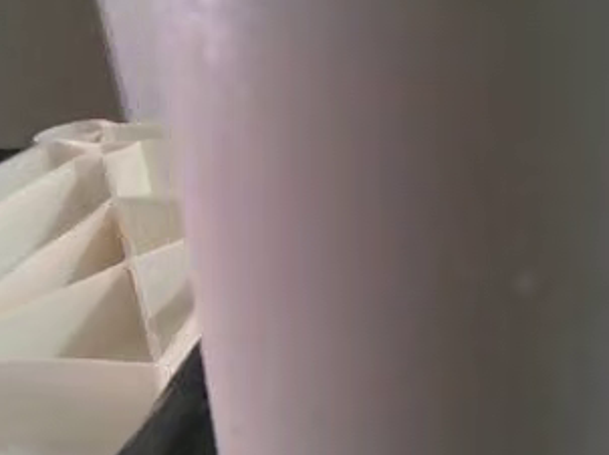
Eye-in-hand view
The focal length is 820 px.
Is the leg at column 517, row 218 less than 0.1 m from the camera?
yes
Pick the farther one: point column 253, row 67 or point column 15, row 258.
My answer is point column 15, row 258.
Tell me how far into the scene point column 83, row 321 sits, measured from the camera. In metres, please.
The depth is 0.301 m.
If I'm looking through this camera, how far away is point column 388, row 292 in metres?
Somewhere near 0.053 m.
